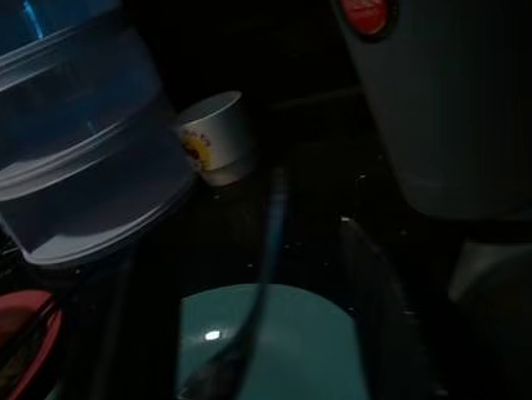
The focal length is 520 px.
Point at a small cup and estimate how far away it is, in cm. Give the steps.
Position in the image: (214, 133)
Opposite edges: (185, 148), (248, 132)
Apparent span = √((248 - 185)² + (148 - 132)²) = 65 px
Physical span ≈ 6.9 cm
Distance from the camera = focal length · physical span / apparent span = 520 · 6.9 / 65 = 55.2 cm
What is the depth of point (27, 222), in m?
0.583
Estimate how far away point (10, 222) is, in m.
0.572
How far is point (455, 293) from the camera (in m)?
0.337
